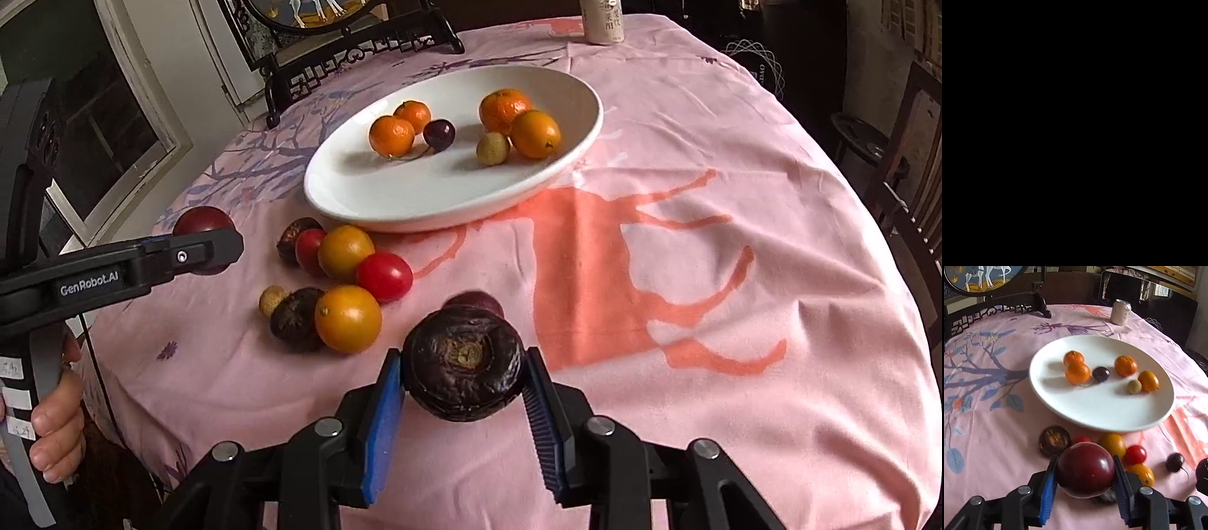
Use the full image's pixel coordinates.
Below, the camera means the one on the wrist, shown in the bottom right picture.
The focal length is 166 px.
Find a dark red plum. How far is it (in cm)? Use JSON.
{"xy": [1085, 469], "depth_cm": 9.2}
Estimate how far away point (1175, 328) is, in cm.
121.6
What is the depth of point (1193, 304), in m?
1.010
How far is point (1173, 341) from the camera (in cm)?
48.8
